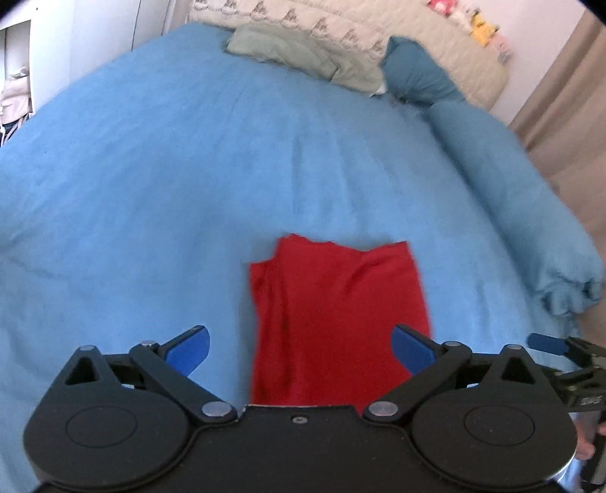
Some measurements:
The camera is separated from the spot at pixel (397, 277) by 15.6 inches.
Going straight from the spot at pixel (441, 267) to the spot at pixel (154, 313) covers 17.5 inches.
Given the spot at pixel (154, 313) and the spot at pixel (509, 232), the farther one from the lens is the spot at pixel (509, 232).
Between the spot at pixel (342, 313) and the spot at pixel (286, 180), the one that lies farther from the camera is the spot at pixel (286, 180).
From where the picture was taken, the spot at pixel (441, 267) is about 18.3 inches away.
